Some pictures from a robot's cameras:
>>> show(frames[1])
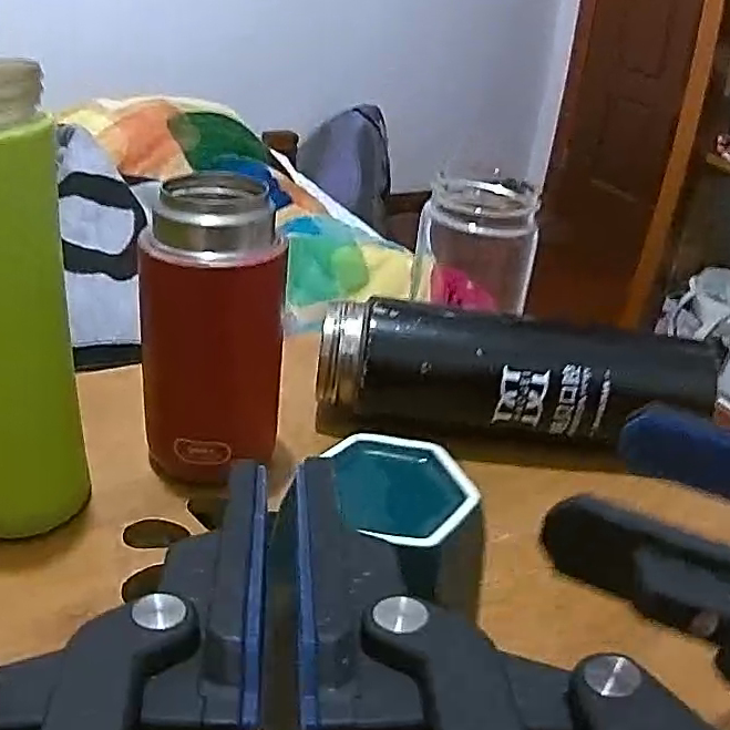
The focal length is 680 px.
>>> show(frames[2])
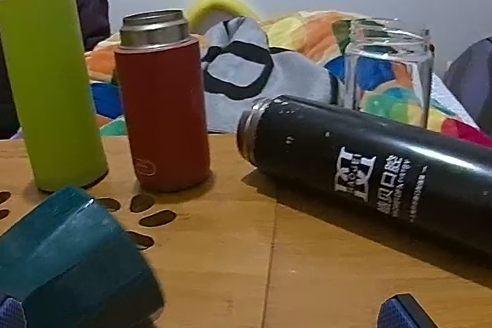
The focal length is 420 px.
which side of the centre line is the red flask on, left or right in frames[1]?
left
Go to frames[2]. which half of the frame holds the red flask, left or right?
left
